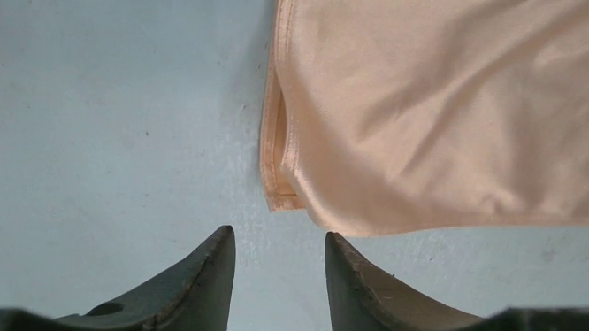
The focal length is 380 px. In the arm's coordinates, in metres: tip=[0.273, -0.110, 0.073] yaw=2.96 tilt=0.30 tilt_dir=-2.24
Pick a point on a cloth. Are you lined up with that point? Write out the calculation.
Cloth: pixel (460, 99)
Going straight down, the gripper lands at: (260, 156)
Gap right in the image ≈ 0.106 m
Gap up in the image ≈ 0.026 m
Image right, in the arm's axes = (cos(yaw), sin(yaw)) = (cos(2.96), sin(2.96)) = (-0.984, 0.181)
Image up, in the arm's axes = (-sin(yaw), cos(yaw)) = (-0.181, -0.984)
Move = gap right * image right + gap up * image up = 0.106 * (-0.984, 0.181) + 0.026 * (-0.181, -0.984) = (-0.109, -0.006) m
New position = tip + move = (0.273, -0.110) + (-0.109, -0.006) = (0.164, -0.116) m
Length of the move = sqrt((-0.109)^2 + (-0.006)^2) = 0.109 m
Lined up (within 0.02 m)? 0.109 >= 0.02, so no
